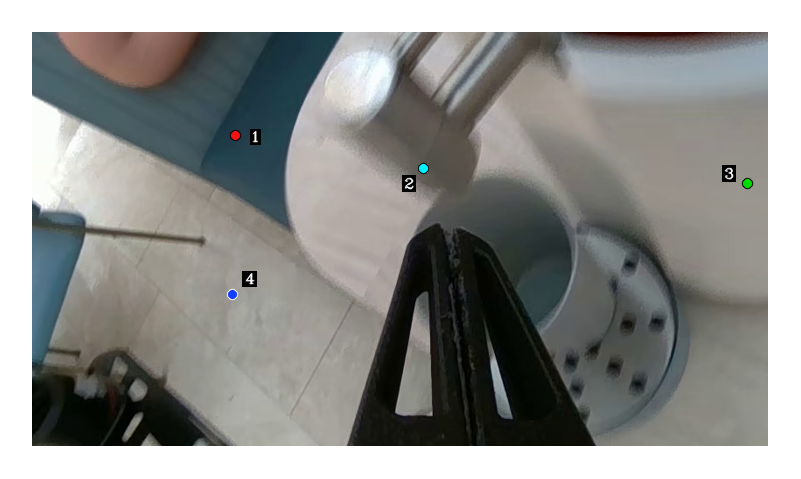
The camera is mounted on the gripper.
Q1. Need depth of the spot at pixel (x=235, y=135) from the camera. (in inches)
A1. 44.6

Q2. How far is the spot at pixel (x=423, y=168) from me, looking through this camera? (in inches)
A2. 6.4

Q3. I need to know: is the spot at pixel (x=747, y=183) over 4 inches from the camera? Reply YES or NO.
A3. YES

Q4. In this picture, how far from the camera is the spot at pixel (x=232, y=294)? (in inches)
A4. 67.7

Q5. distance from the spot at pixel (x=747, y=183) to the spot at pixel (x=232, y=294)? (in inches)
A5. 66.0

